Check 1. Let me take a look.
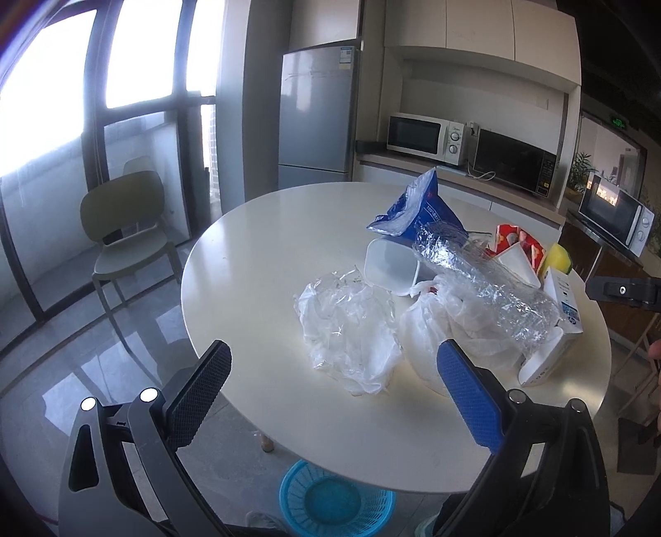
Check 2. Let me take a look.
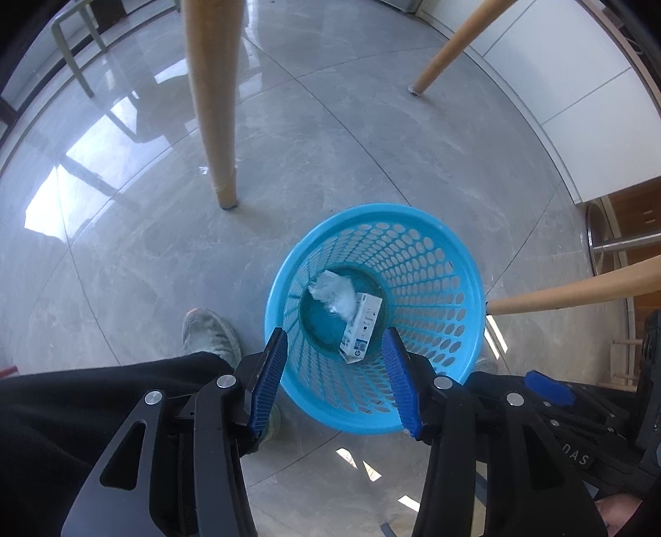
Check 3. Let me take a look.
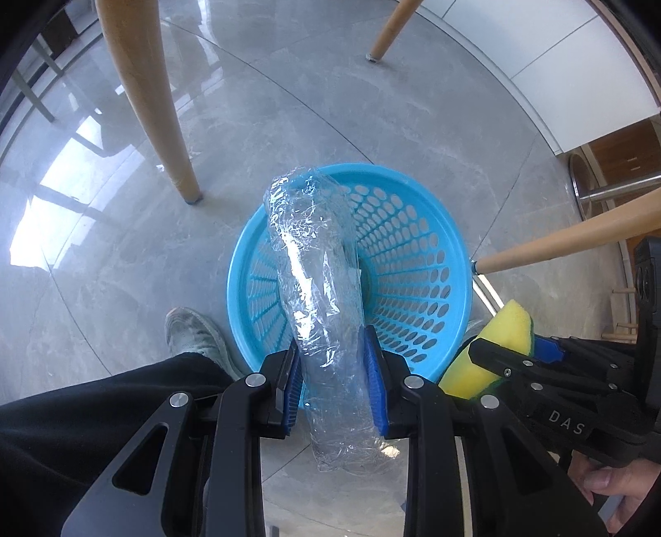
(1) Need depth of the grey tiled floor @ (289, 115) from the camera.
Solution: 499 mm
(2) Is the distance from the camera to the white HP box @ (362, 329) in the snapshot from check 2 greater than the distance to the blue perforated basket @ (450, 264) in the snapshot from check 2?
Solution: yes
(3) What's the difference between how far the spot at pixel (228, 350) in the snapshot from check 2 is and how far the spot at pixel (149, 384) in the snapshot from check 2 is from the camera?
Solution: 217 mm
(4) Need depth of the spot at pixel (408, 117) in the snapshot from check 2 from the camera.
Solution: 593 mm
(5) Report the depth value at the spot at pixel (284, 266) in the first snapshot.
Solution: 322 mm
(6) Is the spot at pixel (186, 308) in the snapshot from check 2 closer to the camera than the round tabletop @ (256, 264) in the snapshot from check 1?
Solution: no
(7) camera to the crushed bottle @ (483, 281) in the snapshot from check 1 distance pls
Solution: 189 mm
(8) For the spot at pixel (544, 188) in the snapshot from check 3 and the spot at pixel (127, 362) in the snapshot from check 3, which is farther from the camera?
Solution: the spot at pixel (544, 188) in the snapshot from check 3
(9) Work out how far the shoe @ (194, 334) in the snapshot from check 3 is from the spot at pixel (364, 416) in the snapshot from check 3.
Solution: 388 mm
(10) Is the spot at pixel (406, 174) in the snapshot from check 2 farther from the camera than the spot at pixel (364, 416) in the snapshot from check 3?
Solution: yes
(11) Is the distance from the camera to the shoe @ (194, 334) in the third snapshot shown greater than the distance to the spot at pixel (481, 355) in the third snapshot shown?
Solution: yes
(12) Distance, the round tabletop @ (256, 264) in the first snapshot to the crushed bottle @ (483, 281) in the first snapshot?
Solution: 265 mm
